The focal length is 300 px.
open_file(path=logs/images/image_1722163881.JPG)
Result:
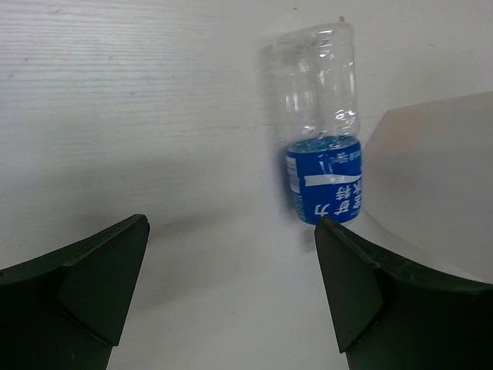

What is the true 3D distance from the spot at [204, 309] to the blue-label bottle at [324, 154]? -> Approximately 7.2 in
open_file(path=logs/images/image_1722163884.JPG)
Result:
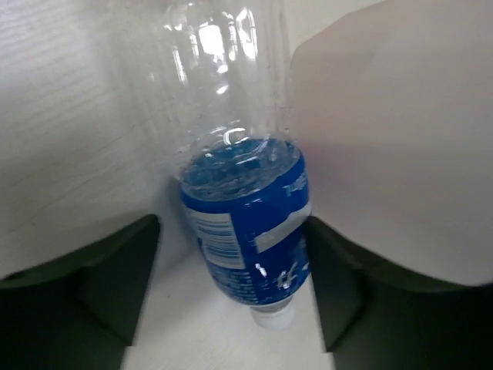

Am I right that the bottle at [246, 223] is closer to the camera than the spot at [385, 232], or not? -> Yes
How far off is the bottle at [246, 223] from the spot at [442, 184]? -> Approximately 3.1 in
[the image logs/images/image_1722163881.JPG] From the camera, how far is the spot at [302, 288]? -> Approximately 13.5 in
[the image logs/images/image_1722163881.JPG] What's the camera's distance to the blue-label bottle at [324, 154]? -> Approximately 9.8 in
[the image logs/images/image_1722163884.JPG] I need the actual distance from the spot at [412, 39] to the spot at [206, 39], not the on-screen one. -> Approximately 3.8 in
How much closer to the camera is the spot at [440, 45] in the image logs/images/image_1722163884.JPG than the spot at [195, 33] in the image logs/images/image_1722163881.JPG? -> 4.4 in
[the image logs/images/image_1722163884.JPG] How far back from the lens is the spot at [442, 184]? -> Approximately 4.7 in
